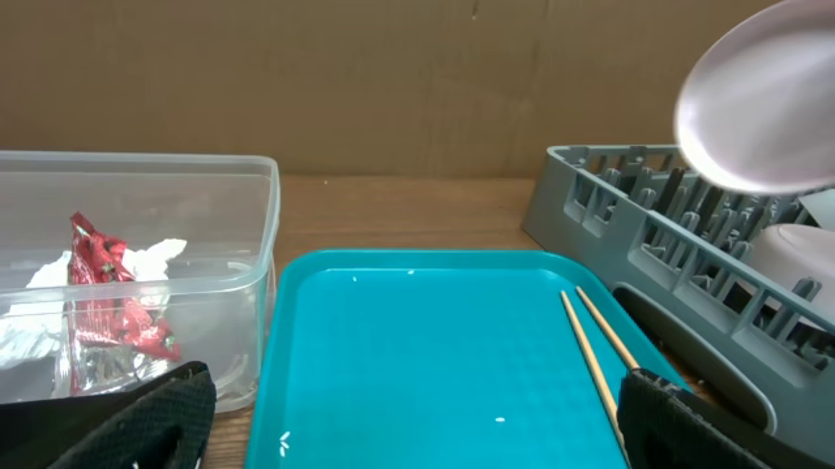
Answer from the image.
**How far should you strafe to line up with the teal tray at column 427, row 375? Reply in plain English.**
The off-center distance of the teal tray from the gripper centerline is 0.006 meters to the right.

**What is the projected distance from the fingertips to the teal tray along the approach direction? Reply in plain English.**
Looking down the gripper's axis, the fingertips are behind the teal tray by 0.161 meters.

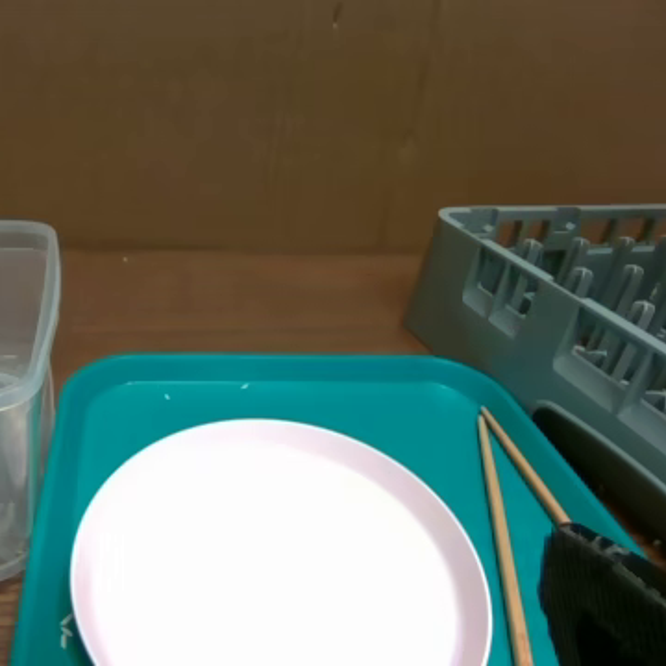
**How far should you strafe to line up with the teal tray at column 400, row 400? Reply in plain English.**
The off-center distance of the teal tray from the gripper centerline is 0.100 meters to the right.

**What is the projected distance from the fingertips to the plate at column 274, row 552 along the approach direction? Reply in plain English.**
Looking down the gripper's axis, the fingertips are behind the plate by 0.145 meters.

